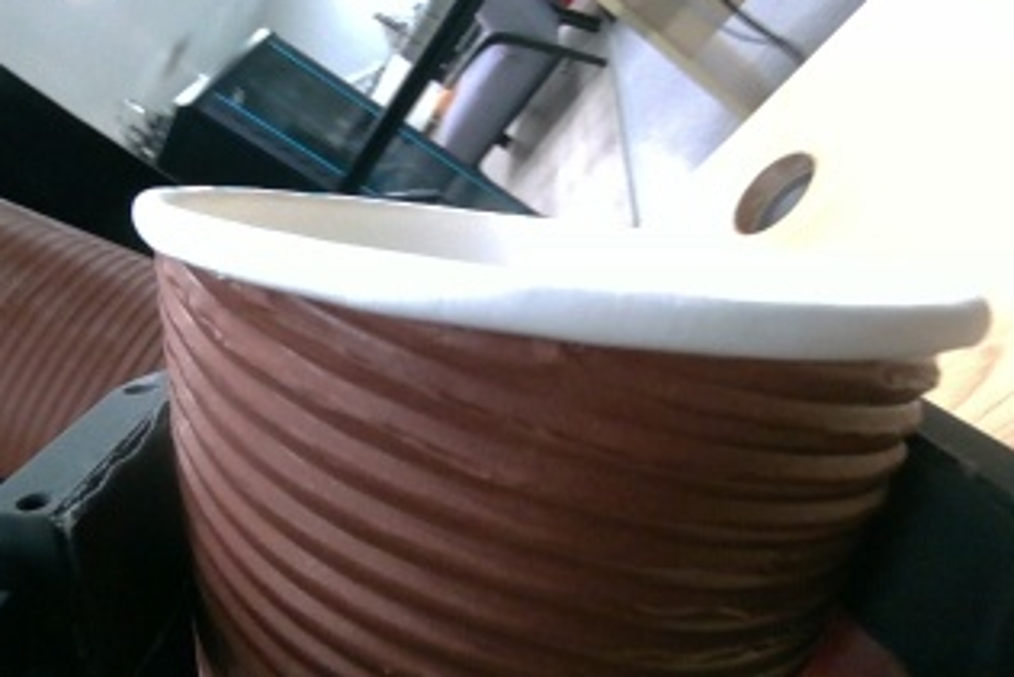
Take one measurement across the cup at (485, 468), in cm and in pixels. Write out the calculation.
Real span ≈ 7.0 cm
Opposite edges: (181, 468), (896, 468)
Span in pixels = 896 − 181 = 715 px
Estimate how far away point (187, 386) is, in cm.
6.6
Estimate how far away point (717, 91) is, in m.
1.457
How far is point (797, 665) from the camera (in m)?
0.072
